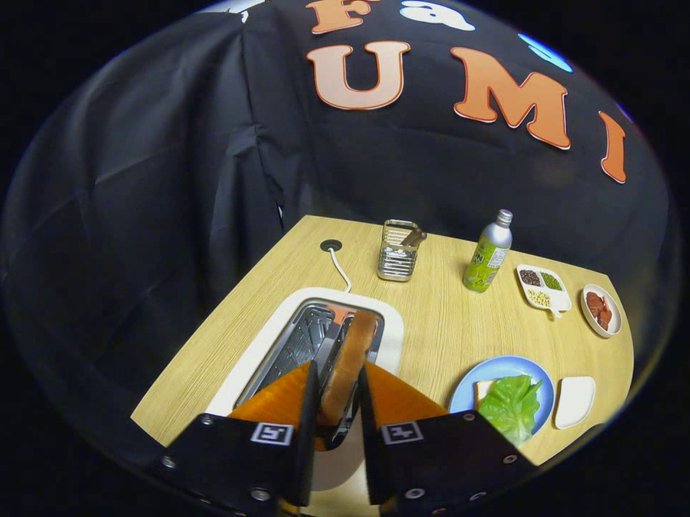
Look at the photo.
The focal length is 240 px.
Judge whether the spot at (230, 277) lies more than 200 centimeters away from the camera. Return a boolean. false
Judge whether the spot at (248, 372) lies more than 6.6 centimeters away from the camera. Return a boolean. true
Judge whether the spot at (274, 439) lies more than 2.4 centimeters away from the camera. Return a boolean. true
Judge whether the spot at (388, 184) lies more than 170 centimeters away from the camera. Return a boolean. false
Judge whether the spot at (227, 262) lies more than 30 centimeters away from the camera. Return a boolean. true
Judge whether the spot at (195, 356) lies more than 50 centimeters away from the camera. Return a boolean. false
